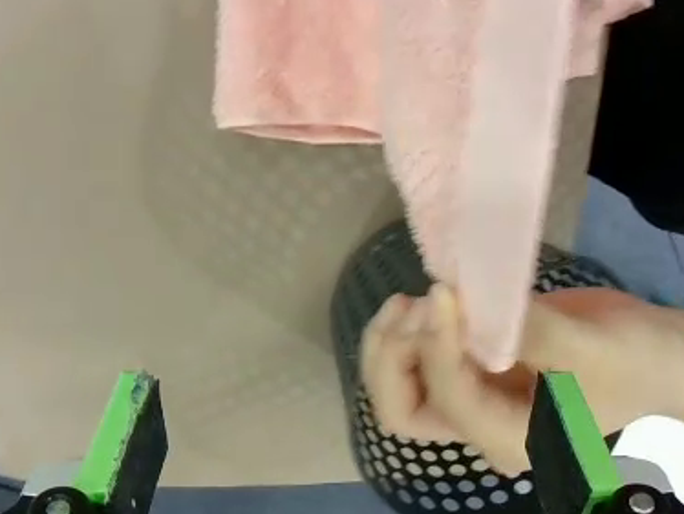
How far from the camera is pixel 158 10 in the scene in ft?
1.657

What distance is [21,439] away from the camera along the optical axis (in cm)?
60.4

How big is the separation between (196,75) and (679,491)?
0.864m

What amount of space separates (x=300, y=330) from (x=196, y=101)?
23.5 cm

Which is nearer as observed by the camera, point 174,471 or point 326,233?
point 326,233

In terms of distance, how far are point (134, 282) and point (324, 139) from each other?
0.213 meters

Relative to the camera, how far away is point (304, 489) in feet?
5.975

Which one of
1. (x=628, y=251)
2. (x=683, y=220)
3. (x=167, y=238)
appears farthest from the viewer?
(x=628, y=251)

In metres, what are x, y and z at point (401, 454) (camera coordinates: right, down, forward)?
(0.046, 0.153, 0.494)

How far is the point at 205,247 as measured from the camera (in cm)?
58.1

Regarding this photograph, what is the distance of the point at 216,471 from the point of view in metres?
0.661

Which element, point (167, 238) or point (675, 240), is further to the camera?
point (675, 240)

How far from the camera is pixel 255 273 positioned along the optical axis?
59.9 cm

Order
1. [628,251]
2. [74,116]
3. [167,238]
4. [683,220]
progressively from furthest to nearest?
[628,251] → [683,220] → [167,238] → [74,116]

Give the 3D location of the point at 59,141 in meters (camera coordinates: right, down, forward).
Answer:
(-0.241, -0.096, 0.523)

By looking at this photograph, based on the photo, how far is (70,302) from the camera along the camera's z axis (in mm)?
570

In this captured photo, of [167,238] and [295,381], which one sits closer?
[167,238]

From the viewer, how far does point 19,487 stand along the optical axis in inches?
66.67

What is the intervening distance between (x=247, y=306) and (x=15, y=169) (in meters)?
0.245

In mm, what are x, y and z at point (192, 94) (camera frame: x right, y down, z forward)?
(-126, -136, 535)

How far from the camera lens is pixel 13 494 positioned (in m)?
1.698

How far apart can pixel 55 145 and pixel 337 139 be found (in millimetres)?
244

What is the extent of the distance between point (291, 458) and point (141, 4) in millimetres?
468
